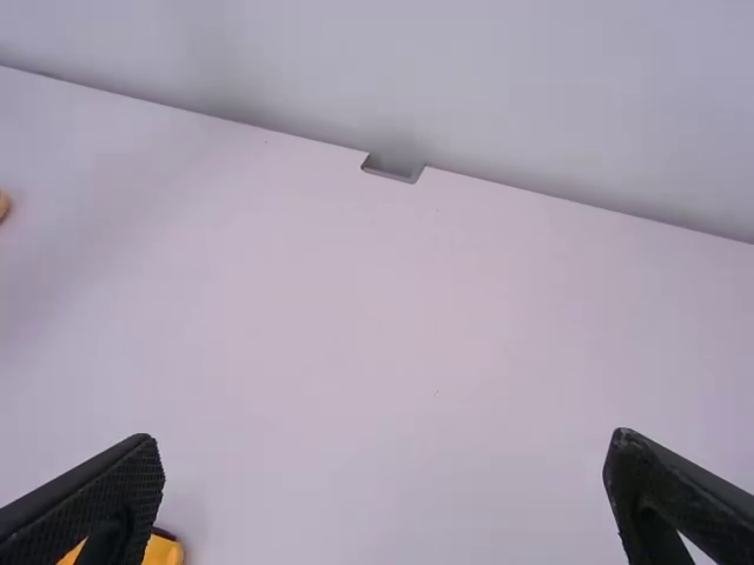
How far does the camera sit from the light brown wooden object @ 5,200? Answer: approximately 49.1 centimetres
